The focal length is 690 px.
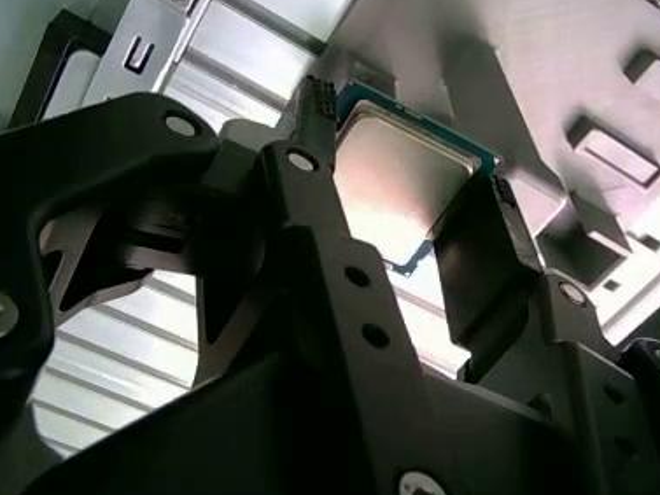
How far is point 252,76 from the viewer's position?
0.38 meters

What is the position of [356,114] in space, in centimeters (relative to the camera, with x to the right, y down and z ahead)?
(0.6, -2.8, 14.2)

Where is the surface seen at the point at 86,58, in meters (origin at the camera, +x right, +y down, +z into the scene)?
(-0.070, -0.055, 0.199)

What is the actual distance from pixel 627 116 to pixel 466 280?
0.29 meters

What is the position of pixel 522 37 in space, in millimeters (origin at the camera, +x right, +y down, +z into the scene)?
(101, -111, 356)

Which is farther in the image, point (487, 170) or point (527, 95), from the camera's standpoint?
point (527, 95)

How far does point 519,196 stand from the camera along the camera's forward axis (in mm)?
249

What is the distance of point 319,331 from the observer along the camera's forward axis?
3.25 inches

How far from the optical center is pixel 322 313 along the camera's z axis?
0.08 metres

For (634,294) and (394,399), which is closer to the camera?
(394,399)

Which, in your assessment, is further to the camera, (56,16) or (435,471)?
(56,16)

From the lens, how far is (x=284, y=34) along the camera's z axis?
1.199 ft

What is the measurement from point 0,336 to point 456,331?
8.9 cm

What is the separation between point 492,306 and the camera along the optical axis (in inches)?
4.98

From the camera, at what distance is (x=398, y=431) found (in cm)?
7.1

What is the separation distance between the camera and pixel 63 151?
0.09 meters

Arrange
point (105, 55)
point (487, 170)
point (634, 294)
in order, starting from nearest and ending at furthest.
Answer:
point (487, 170) → point (105, 55) → point (634, 294)

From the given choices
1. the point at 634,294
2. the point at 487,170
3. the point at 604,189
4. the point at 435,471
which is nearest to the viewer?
the point at 435,471

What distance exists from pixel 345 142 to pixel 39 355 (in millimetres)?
87

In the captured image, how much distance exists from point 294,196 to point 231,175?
0.01m

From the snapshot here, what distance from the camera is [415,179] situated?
0.477 feet

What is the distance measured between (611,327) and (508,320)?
1.308 feet

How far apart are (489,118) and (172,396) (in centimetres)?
34.9
